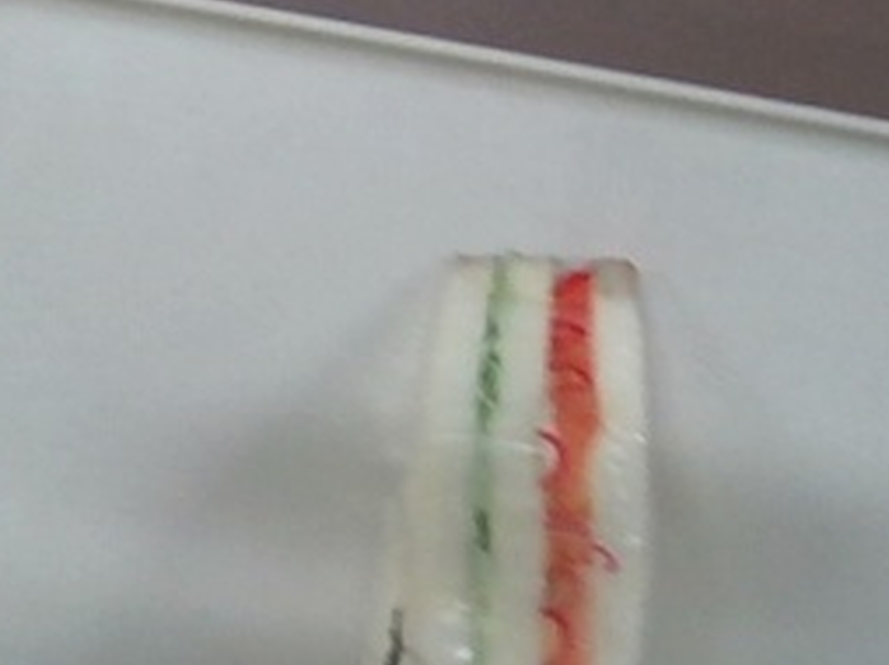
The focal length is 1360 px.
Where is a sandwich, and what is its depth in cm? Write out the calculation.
Location: (523, 572)
Opposite edges: (386, 531), (646, 568)
Size in pixels = √((646 − 386)² + (568 − 531)²) = 263 px
Physical size ≈ 5.9 cm
Distance from the camera = focal length × physical size ÷ size in pixels = 1360 × 5.9 ÷ 263 = 30.5 cm
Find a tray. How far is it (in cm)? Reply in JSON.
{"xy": [103, 393], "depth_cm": 35.6}
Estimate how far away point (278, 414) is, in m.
0.35
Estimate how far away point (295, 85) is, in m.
0.34
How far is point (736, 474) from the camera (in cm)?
35.3
